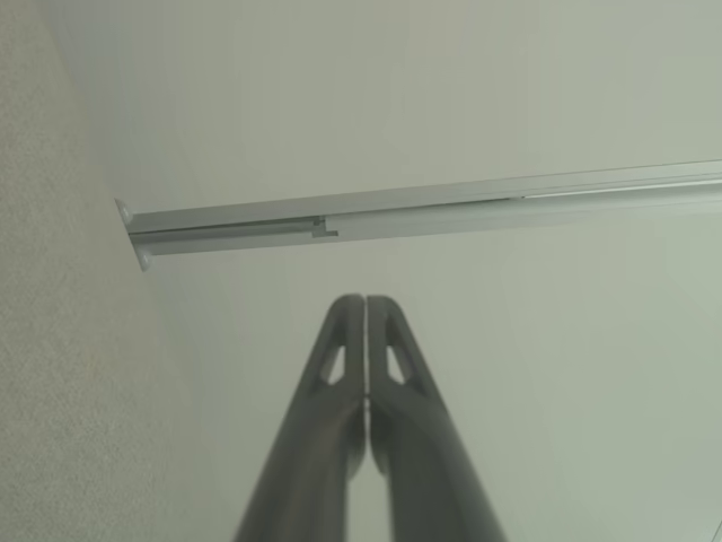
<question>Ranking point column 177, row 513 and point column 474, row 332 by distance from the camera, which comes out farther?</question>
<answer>point column 474, row 332</answer>
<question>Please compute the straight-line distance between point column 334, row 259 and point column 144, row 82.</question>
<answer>approximately 31.3cm</answer>
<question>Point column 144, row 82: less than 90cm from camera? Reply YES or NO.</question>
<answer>YES</answer>
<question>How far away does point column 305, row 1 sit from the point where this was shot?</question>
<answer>approximately 56.2cm</answer>
